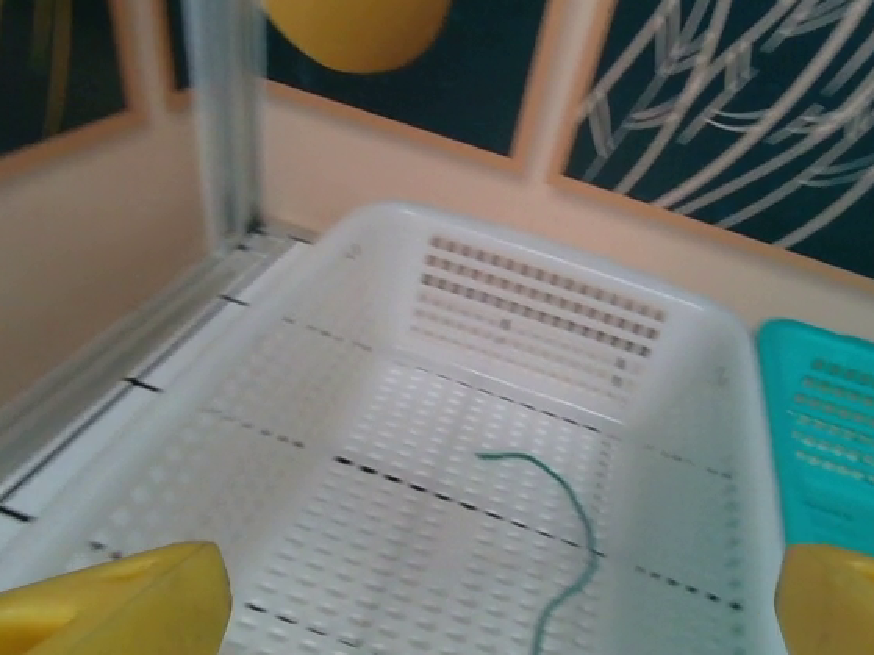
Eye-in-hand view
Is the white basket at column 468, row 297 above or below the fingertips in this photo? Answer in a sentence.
The white basket at column 468, row 297 appears above the fingertips in the photo.
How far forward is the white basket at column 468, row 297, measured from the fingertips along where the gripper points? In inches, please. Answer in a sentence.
The approach depth from the fingertips to the white basket at column 468, row 297 is about 13.1 inches.
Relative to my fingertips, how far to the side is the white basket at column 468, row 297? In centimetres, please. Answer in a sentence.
The left/right gap between the gripper fingers and the white basket at column 468, row 297 measures 2.1 centimetres to the left.
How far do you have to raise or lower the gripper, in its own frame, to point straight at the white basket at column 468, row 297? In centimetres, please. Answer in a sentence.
The gripper's vertical error to the white basket at column 468, row 297, expressed in its own frame, is 8.9 centimetres down.
